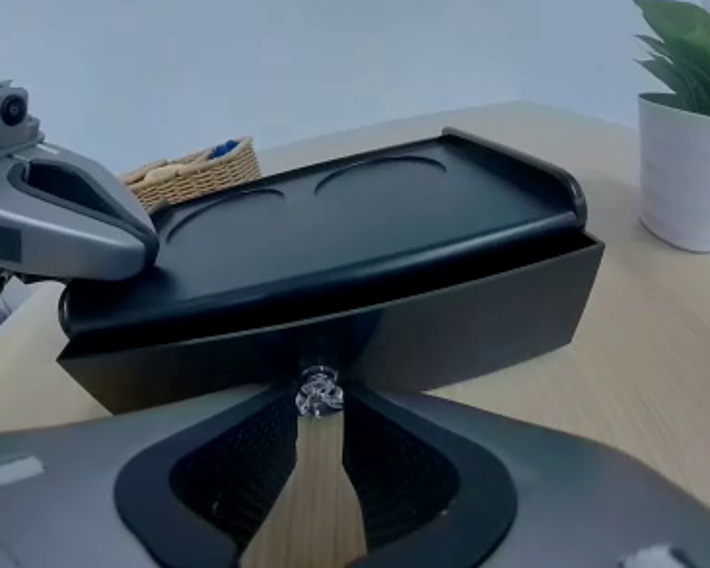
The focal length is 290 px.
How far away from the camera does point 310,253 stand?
0.120 m

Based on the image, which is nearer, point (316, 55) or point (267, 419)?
point (267, 419)

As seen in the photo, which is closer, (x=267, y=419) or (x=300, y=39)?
(x=267, y=419)

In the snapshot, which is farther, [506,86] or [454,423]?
[506,86]

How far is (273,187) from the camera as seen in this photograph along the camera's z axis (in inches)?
7.83

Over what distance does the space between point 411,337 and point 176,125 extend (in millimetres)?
887

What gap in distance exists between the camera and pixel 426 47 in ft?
1.965

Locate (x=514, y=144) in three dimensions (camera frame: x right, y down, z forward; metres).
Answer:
(0.244, -0.201, 0.386)

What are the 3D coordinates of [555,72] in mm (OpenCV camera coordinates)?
(596, -578, 634)

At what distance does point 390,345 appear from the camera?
125 millimetres

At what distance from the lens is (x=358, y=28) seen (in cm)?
56.2

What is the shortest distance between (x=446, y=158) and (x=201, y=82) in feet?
2.541

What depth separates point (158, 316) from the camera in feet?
0.351

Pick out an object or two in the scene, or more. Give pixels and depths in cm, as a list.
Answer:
- small metal knob [319,391]: 11.8 cm

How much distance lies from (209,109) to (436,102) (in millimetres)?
624

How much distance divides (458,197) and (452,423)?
0.099m

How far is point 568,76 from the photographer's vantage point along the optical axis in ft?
2.093

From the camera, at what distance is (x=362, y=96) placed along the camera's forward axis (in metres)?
0.669
